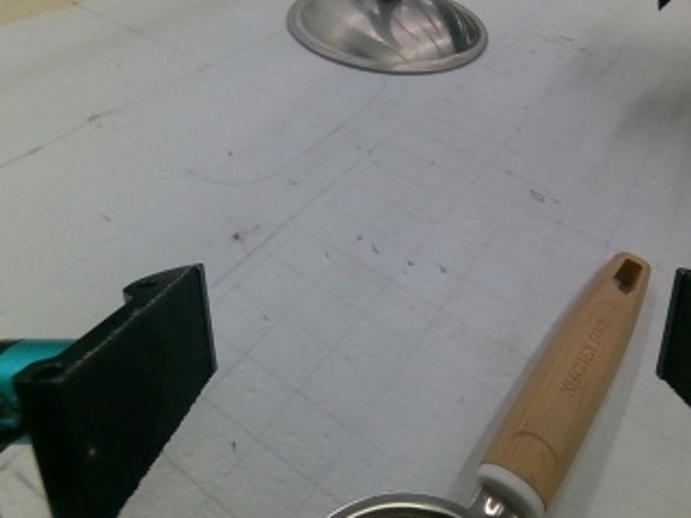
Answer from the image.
What's the distance from my viewpoint to the shiny dish at [387, 33]?

33 centimetres

What's the distance from my viewpoint to pixel [651, 344]?

17 centimetres

What's the distance from my viewpoint to the handle at [571, 378]?

14 centimetres

What's the distance from my viewpoint to pixel [642, 316]?

18 centimetres

What's the distance from my viewpoint to pixel [599, 357]?

15 centimetres

